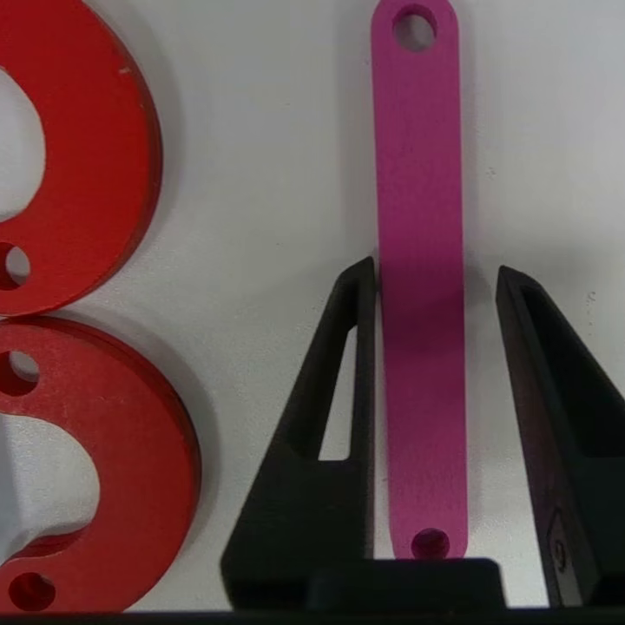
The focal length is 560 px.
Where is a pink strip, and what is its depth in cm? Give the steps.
Location: (418, 124)
Edges: (381, 280), (463, 277)
Span in the image = √((463 − 381)² + (280 − 277)²) = 82 px
True span ≈ 1.8 cm
Depth = focal length × true span ÷ span in the image = 560 × 1.8 ÷ 82 = 12.3 cm
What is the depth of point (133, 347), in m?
0.125
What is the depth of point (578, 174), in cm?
12.6
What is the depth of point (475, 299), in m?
0.129
